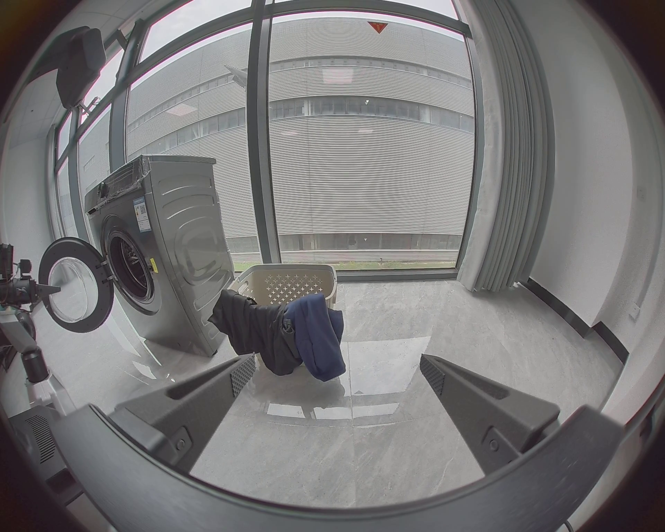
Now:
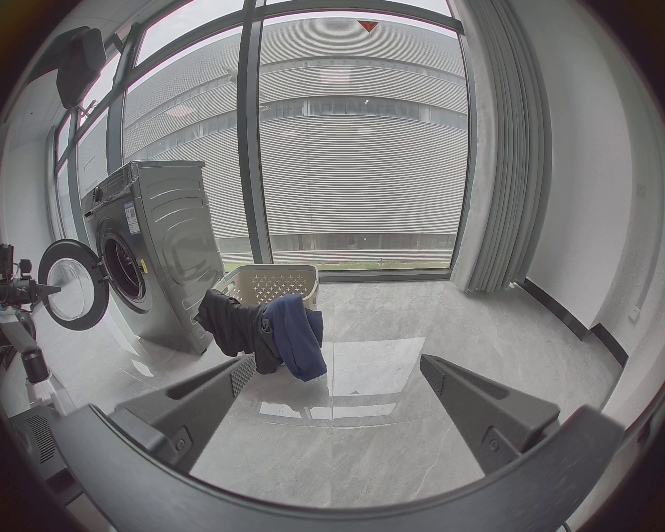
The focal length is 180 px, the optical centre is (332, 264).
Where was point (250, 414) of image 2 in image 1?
[267, 416]
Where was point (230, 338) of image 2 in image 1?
[246, 339]
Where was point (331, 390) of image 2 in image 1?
[349, 389]
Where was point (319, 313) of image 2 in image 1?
[340, 312]
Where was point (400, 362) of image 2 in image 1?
[414, 360]
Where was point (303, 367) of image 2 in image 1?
[323, 367]
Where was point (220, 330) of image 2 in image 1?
[237, 331]
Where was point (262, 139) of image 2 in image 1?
[272, 137]
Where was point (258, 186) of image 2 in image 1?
[267, 185]
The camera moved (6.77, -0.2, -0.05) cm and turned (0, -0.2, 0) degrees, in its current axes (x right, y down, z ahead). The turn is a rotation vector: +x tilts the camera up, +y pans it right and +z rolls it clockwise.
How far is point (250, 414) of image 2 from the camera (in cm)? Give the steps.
In image 1: (267, 416)
Lens distortion: too large to triangulate
Estimated depth ~ 47.7 cm
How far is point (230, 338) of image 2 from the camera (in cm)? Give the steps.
In image 1: (246, 339)
Lens distortion: too large to triangulate
Estimated depth ~ 52.9 cm
